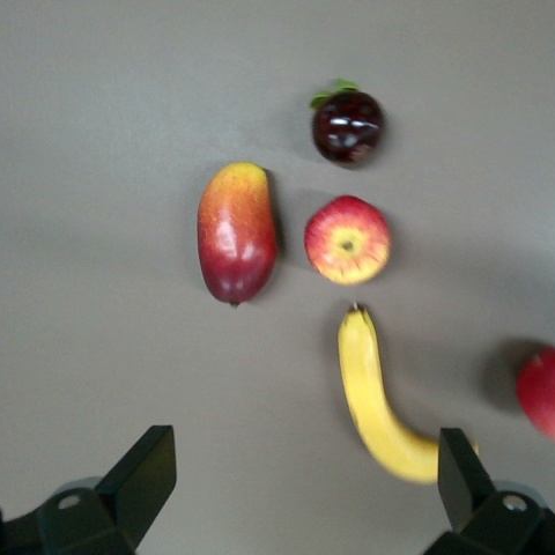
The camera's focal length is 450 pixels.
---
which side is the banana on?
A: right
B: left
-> A
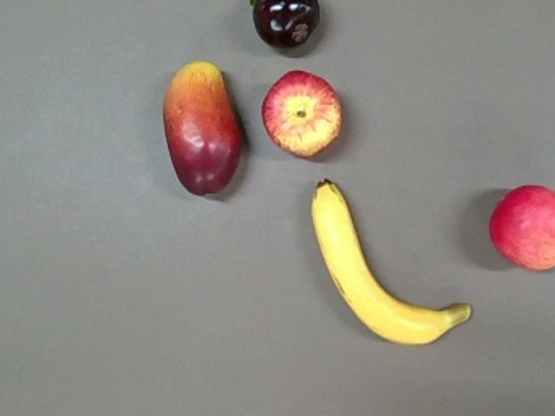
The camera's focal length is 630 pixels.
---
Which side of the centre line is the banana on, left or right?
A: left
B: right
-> B
